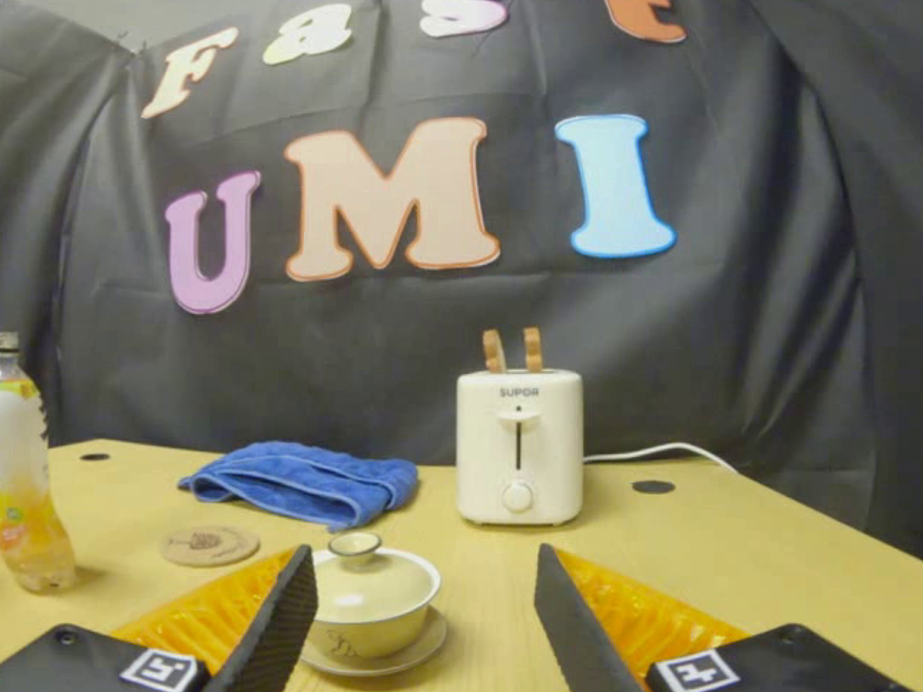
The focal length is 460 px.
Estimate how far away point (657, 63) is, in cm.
72.3
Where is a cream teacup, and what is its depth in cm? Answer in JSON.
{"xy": [371, 586], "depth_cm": 22.2}
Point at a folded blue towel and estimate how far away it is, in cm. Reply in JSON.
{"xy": [304, 482], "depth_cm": 53.5}
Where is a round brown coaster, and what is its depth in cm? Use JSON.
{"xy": [211, 545], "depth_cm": 39.1}
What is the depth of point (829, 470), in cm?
62.2
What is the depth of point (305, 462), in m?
0.59
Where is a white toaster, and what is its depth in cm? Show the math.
Location: (519, 462)
Opposite edges: (456, 447), (582, 447)
Size in pixels = 582 - 456 = 126 px
True size ~ 13.7 cm
Depth = focal length * true size / size in pixels = 460 * 13.7 / 126 = 50.0 cm
